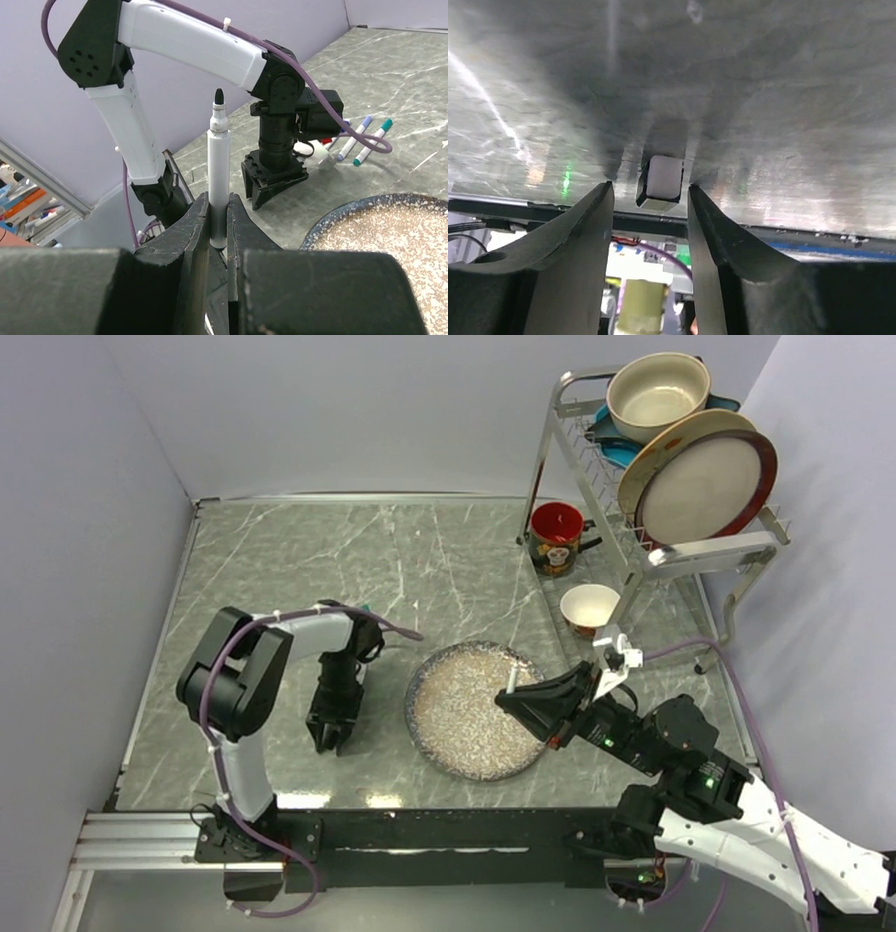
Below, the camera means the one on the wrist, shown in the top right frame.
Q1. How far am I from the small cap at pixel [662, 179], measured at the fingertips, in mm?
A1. approx 42 mm

